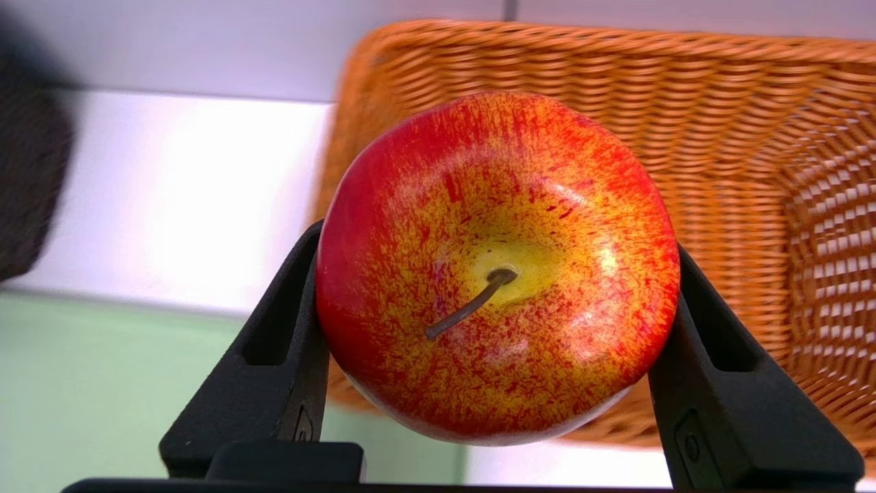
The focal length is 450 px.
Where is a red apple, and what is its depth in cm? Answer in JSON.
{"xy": [497, 187], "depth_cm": 7.3}
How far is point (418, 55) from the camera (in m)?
0.243
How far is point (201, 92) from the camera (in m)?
0.341
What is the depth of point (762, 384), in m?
0.071
